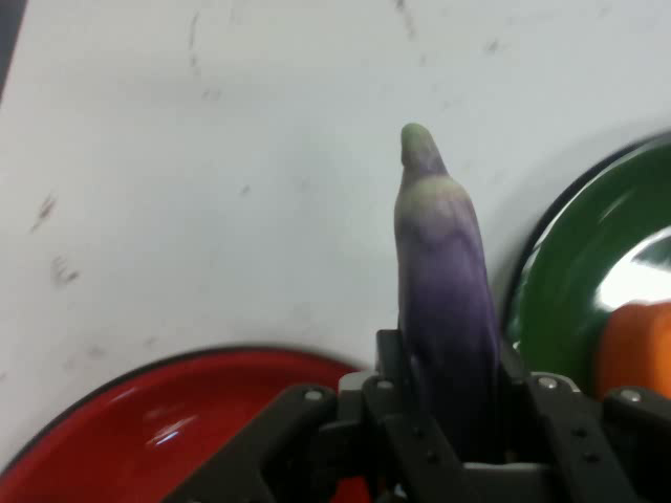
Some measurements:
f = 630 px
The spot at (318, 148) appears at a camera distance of 0.329 metres.
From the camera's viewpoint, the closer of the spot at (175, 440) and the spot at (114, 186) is the spot at (175, 440).
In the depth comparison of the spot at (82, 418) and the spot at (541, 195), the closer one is the spot at (82, 418).
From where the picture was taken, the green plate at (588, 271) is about 0.289 metres away.
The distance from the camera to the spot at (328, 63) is 0.345 metres.
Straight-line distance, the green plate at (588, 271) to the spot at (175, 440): 0.198 metres.
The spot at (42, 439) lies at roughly 0.250 metres from the camera.
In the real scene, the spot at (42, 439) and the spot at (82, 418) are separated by 0.016 metres, point to point.
